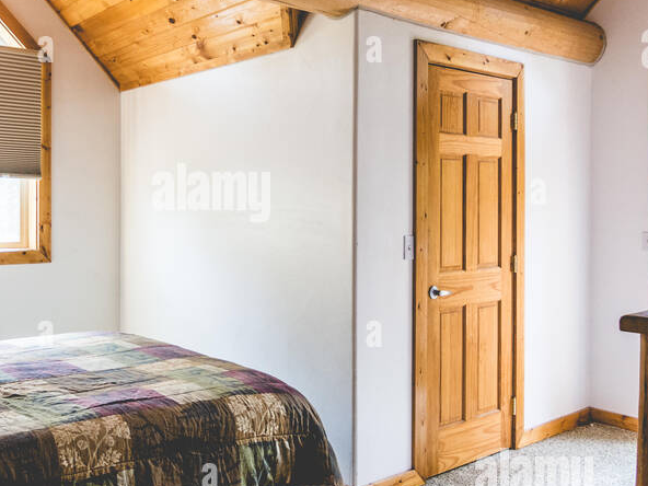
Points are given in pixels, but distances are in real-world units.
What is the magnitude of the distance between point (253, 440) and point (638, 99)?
11.7ft

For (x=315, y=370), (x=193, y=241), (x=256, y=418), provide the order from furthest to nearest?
(x=193, y=241) > (x=315, y=370) > (x=256, y=418)

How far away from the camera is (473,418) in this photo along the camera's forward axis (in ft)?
13.4

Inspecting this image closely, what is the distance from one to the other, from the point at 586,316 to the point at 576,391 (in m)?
0.50

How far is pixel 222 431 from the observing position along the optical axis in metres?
2.38

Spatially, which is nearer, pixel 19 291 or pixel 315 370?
pixel 315 370

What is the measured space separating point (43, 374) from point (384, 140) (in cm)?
197

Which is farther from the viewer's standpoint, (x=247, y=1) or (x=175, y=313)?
(x=175, y=313)

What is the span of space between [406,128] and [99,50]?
2.42m

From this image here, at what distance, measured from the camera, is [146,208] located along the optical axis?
475cm

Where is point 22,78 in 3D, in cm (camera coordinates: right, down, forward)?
(-205, -112, 439)

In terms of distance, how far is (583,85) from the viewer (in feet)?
15.9

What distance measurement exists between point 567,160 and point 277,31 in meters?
2.16

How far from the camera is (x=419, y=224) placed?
3.69 metres

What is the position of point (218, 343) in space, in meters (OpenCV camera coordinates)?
(-0.67, 0.62, 4.19)

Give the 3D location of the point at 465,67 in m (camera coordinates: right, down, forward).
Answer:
(0.74, -0.96, 3.95)

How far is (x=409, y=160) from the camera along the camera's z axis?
366cm

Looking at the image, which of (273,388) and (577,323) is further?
(577,323)

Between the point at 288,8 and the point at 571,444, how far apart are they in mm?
3071

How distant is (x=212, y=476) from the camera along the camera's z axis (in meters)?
2.30

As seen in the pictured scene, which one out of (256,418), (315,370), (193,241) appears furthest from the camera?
(193,241)

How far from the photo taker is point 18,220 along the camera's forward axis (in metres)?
4.55

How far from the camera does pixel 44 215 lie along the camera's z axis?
179 inches
